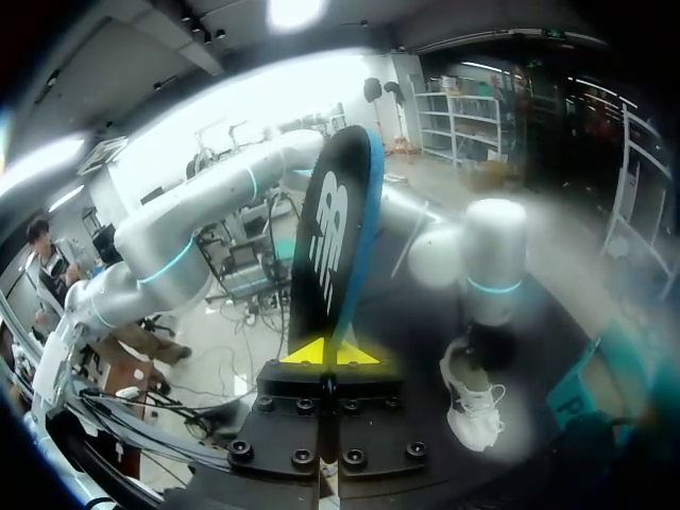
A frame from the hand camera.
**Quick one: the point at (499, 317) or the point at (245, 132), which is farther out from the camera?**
point at (245, 132)

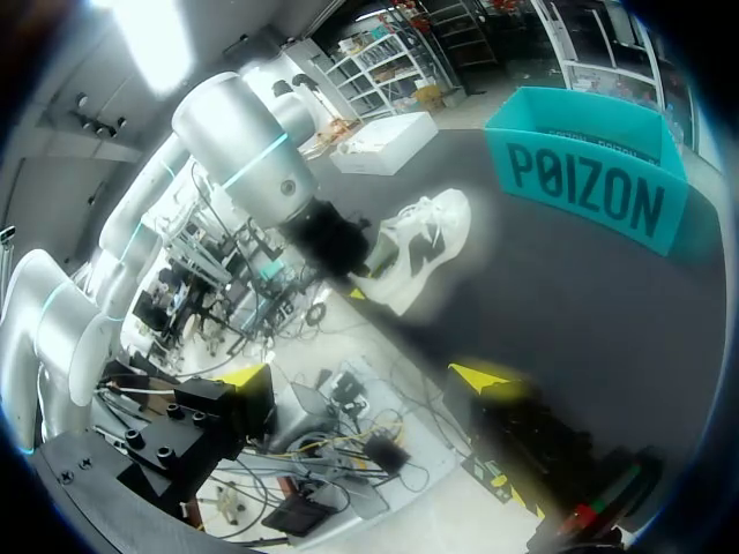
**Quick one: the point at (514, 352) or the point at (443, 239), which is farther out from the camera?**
point at (443, 239)

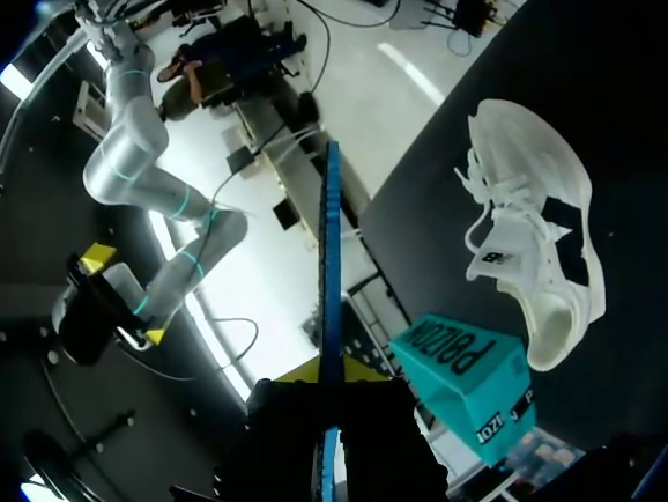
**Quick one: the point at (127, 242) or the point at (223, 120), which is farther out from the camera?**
point at (223, 120)

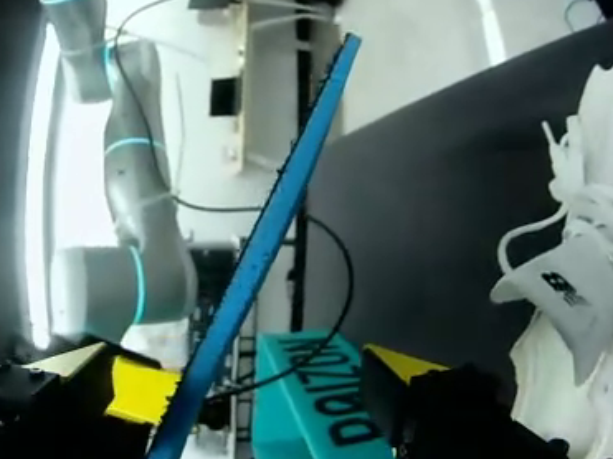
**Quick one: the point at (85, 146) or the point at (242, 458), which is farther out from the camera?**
point at (242, 458)

